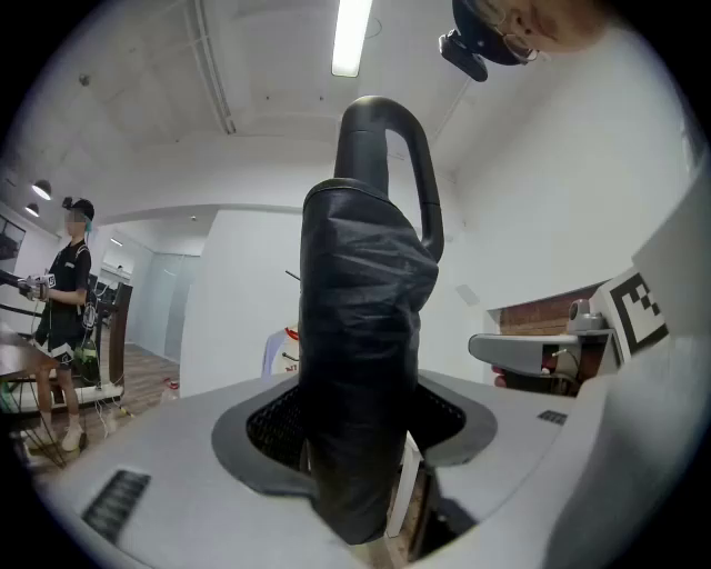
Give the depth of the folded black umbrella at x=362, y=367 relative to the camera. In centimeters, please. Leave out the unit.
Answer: 7.2
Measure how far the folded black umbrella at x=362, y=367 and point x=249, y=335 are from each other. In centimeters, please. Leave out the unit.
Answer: 133.4
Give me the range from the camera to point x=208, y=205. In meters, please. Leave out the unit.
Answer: 1.283
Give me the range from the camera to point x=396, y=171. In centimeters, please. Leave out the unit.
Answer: 173.2
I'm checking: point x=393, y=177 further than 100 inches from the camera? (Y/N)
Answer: N
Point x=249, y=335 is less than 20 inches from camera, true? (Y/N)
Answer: N
